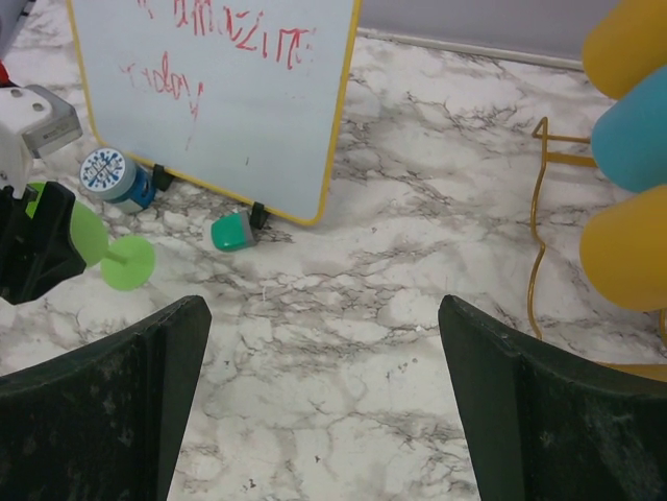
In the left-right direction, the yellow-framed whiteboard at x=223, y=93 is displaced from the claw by 11.7 centimeters to the left.
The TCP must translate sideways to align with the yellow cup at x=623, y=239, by 19.7 centimeters to the right.
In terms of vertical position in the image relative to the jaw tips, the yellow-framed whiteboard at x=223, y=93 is further up.
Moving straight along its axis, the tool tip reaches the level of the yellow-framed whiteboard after 34.4 centimeters.
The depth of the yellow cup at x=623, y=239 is 26.8 centimeters.
